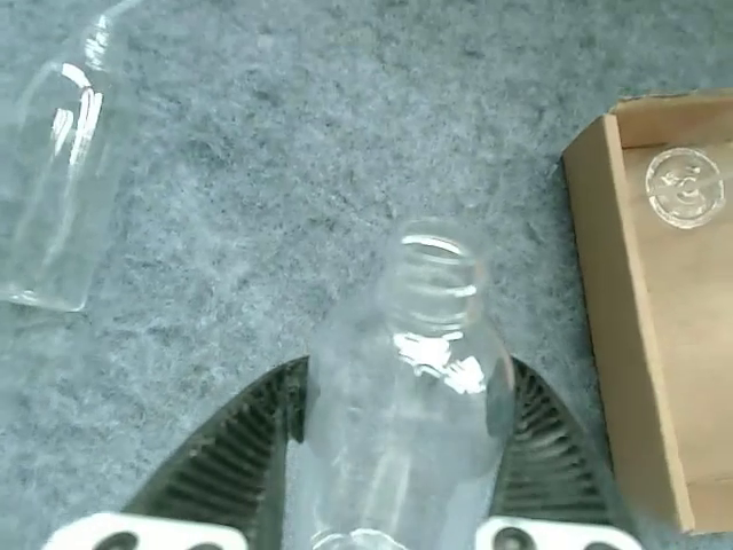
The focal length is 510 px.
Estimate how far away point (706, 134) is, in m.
0.23
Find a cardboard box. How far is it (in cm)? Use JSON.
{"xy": [647, 345], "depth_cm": 18.3}
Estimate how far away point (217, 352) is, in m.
0.21
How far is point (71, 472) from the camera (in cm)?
20.2
